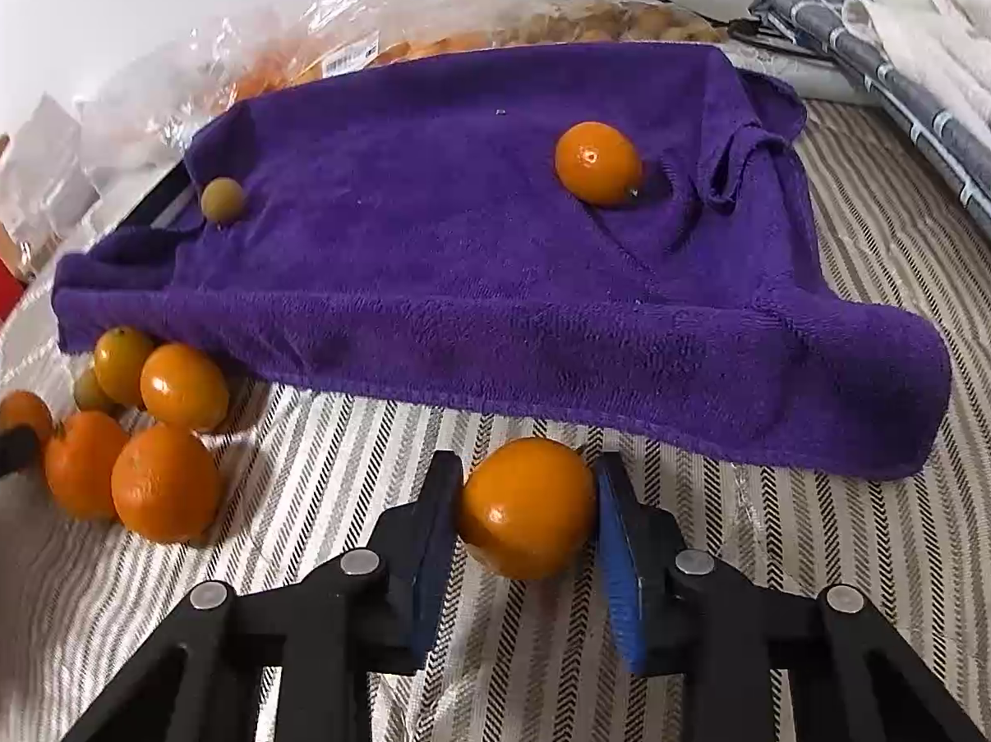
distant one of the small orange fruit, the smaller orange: the small orange fruit
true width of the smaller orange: 0.028 metres
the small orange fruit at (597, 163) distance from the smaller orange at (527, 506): 0.129 metres
